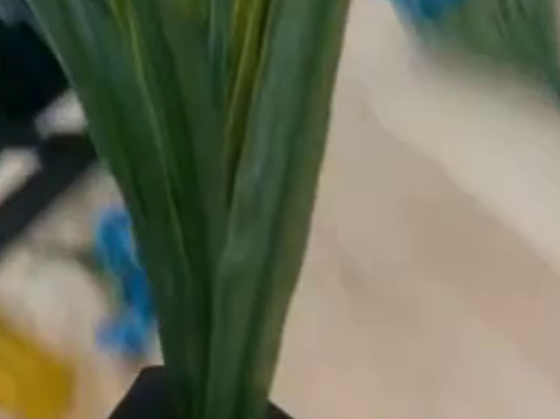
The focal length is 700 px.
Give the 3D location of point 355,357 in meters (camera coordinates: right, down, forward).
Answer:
(0.041, 0.084, 0.408)

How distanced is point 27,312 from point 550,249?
16.81 inches

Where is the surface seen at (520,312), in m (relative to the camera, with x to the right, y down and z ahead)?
(0.117, 0.053, 0.379)

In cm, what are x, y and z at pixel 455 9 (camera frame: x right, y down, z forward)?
(11.8, -13.9, 54.1)

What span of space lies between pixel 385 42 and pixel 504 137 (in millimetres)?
158

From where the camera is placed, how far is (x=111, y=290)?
559 mm

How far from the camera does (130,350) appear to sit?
0.502 metres

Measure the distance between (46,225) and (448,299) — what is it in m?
0.427

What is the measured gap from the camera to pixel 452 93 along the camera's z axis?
0.505 m

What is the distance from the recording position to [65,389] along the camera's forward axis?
48.6 centimetres

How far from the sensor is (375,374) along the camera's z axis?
15.53 inches

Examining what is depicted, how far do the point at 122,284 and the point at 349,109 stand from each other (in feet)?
0.705

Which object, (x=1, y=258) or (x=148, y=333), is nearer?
(x=148, y=333)

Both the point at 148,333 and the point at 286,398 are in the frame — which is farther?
the point at 148,333

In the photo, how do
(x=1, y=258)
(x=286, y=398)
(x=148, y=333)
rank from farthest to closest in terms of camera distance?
(x=1, y=258) → (x=148, y=333) → (x=286, y=398)

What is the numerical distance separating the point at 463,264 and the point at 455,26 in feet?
0.651

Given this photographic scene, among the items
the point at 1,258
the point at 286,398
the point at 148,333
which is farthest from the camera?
the point at 1,258

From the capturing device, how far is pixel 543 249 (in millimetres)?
396

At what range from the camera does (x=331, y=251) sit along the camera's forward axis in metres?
0.469

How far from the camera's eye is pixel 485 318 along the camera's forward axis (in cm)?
38.6

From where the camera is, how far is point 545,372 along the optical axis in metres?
0.353

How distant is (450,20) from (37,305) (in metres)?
0.402
